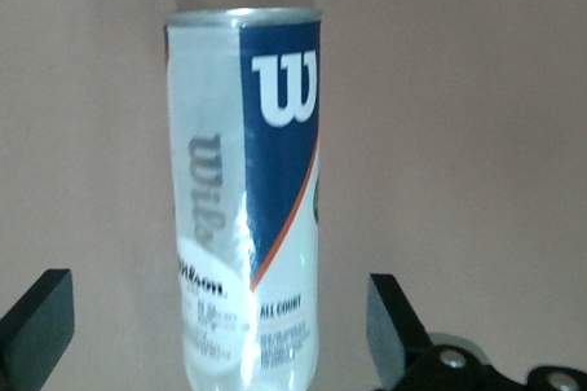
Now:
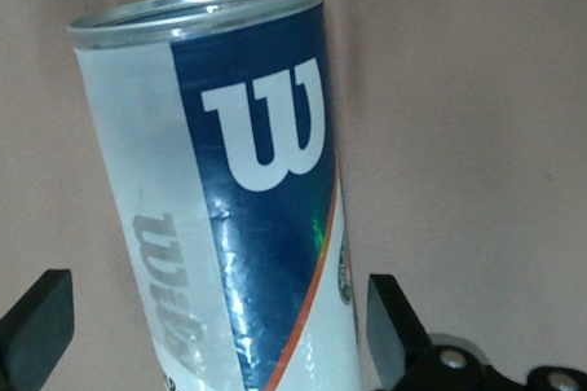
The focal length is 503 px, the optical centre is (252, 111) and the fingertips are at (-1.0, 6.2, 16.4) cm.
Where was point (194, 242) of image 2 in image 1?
[232, 156]
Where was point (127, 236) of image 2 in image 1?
[176, 156]
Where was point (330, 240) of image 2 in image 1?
[311, 171]
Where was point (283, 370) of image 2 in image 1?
[274, 255]
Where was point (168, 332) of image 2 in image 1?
[199, 225]
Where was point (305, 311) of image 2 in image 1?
[292, 216]
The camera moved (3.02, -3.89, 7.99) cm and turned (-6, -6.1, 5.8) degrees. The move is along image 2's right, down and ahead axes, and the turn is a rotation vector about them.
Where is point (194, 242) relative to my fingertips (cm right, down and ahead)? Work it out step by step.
Match in image 1: (232, 156)
Lens distortion: small
Without the rotation = (232, 156) rotated by (6, 6.1, -5.8) degrees = (288, 102)
Parallax in y = 102 - 242 = -140 px
Pixels from centre = 102 - 111 = -9 px
Depth = (focal length × move down - pixels from centre × move ahead) / parallax = (503 × (-3.89) - (-9) × 7.99) / (-140) = (-1956.67 - (-71.91)) / (-140) = -1884.76 / (-140) = 13.5 cm
Right of the camera = (x - centre x) × depth / focal length = (194 - 252) × 13.5 / 503 = -1.6 cm
Down from the camera = (y - centre y) × depth / focal length = (242 - 111) × 13.5 / 503 = 3.5 cm
Offset = (right, down, depth) - fingertips = (-1.6, 3.5, 13.5) - (-1.0, 6.2, 16.4) = (-0.6, -2.7, -2.9) cm
Between the fingers? no
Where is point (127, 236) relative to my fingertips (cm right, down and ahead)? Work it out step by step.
Match in image 1: (176, 156)
Lens distortion: small
Without the rotation = (176, 156) rotated by (6, 6.1, -5.8) degrees = (232, 108)
Parallax in y = 108 - 236 = -128 px
Pixels from centre = 108 - 111 = -3 px
Depth = (focal length × move down - pixels from centre × move ahead) / parallax = (503 × (-3.89) - (-3) × 7.99) / (-128) = (-1956.67 - (-23.97)) / (-128) = -1932.7 / (-128) = 15.1 cm
Right of the camera = (x - centre x) × depth / focal length = (127 - 252) × 15.1 / 503 = -3.8 cm
Down from the camera = (y - centre y) × depth / focal length = (236 - 111) × 15.1 / 503 = 3.8 cm
Offset = (right, down, depth) - fingertips = (-3.8, 3.8, 15.1) - (-1.0, 6.2, 16.4) = (-2.8, -2.4, -1.3) cm
Between the fingers? no
